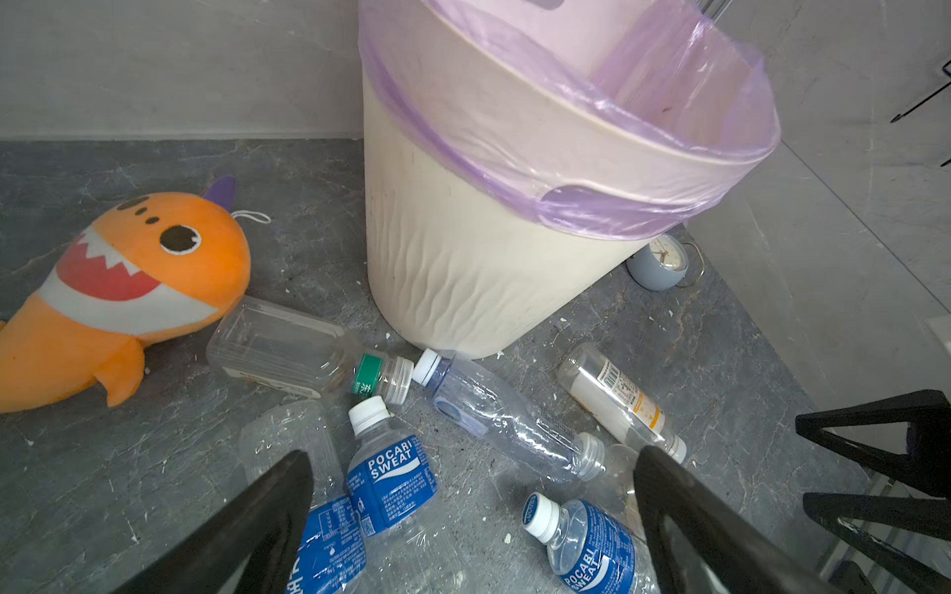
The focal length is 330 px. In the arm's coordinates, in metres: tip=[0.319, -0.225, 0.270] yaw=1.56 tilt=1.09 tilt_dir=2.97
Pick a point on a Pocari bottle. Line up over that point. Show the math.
Pocari bottle: pixel (599, 560)
Going straight down, the gripper lands at: (395, 507)
Gap right in the picture: about 0.169 m
Gap up in the picture: about -0.033 m
Picture right, in the arm's axes = (cos(yaw), sin(yaw)) = (cos(1.56), sin(1.56)) = (0.011, 1.000)
Picture up, in the arm's axes = (-sin(yaw), cos(yaw)) = (-1.000, 0.011)
Move = gap right * picture right + gap up * picture up = 0.169 * (0.011, 1.000) + (-0.033) * (-1.000, 0.011) = (0.035, 0.169) m
Goal = tip + move = (0.319, -0.225) + (0.035, 0.169) = (0.354, -0.056) m
Distance to move = sqrt(0.035^2 + 0.169^2) = 0.173 m
Lined up to begin with (within 0.02 m)? 0.173 >= 0.02, so no
